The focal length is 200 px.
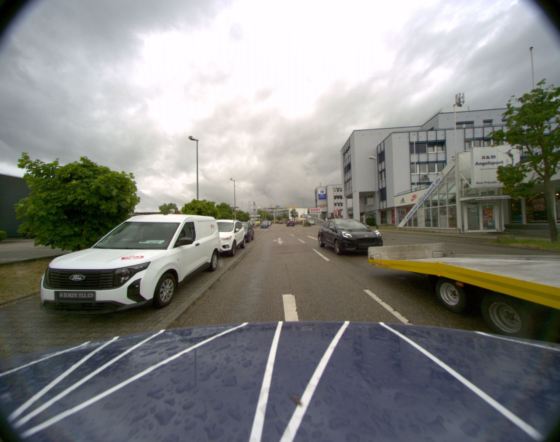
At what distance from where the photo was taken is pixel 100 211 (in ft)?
17.7

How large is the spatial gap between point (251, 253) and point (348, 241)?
5.08 meters

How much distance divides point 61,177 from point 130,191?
1.47 metres

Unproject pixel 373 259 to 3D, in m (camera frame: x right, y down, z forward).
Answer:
(2.52, 0.99, 5.34)

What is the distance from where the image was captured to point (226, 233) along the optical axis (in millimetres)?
9271

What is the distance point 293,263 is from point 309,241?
24.2ft

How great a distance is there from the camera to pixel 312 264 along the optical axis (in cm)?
720

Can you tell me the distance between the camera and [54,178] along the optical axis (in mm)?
5629

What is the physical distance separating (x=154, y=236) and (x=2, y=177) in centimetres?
2457

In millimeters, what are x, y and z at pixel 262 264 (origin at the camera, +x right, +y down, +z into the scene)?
(-720, 1626, 7653)

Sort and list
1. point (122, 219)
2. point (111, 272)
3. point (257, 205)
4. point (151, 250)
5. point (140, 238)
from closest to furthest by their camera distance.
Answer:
point (111, 272) < point (151, 250) < point (140, 238) < point (122, 219) < point (257, 205)

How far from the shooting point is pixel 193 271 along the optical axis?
15.7ft

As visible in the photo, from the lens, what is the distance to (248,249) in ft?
39.1

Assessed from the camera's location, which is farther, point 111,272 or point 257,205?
point 257,205

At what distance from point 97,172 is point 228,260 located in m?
5.35

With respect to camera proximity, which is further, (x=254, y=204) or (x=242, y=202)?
(x=254, y=204)

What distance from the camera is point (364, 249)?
7.41m

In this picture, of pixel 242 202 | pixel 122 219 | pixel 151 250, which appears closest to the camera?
pixel 151 250

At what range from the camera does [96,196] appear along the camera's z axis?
5.16 m

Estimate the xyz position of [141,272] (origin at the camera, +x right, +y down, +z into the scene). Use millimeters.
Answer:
(-2261, 791, 3181)

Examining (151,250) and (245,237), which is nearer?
(151,250)

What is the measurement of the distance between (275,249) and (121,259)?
848 centimetres

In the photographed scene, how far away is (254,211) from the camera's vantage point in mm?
52490
